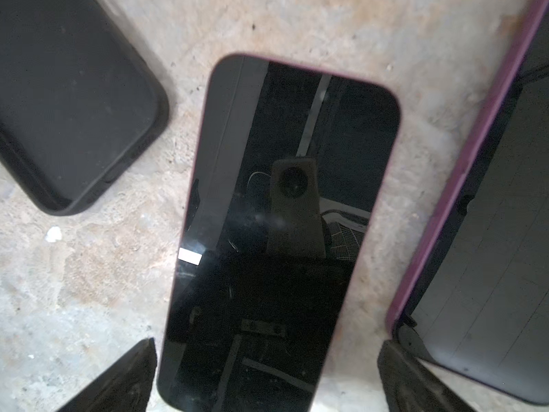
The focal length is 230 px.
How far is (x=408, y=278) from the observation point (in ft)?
0.31

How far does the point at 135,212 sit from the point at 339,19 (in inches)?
4.39

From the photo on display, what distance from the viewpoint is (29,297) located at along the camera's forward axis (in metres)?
0.11

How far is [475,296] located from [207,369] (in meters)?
0.12

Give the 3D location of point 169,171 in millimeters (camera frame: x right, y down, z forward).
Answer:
(-46, -14, 100)

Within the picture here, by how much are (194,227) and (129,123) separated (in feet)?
0.17

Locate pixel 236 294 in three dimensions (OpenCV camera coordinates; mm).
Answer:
(-17, 37, 99)

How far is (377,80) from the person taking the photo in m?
0.09

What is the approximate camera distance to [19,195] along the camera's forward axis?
106 mm

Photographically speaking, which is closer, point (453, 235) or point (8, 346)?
point (453, 235)

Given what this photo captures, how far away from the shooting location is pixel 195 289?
0.10m

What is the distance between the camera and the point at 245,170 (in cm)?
9.5

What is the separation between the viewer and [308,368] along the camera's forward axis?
0.10 m

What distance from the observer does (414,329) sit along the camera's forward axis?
0.09 metres

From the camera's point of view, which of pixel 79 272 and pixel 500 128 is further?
pixel 79 272

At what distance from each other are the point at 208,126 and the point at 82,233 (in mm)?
77
